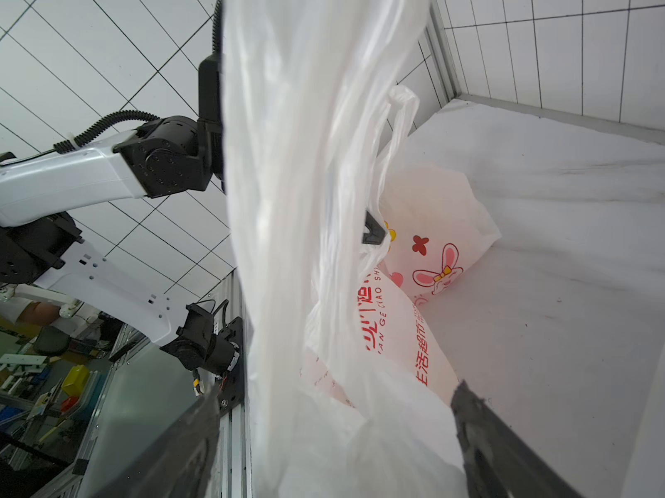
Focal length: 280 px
I need to know which is nearer the camera, point [649, 255] or point [459, 87]. Answer: Point [649, 255]
I need to know which is nearer the camera, point [498, 311] or point [114, 452]. Answer: Point [498, 311]
I need to know which is nearer the camera, point [236, 319] or point [181, 354]. Answer: Point [181, 354]
How far is it from point [459, 87] over to point [600, 232]? Answer: About 49.2 centimeters
How far away from the viewer does point [600, 232] sit? Answer: About 34.1 centimeters
Distance, point [498, 311] to point [649, 255]? Answer: About 15.8 centimeters
If you stretched a string from point [236, 319] straight to point [114, 452], how long would it be? Answer: About 37.7 centimeters
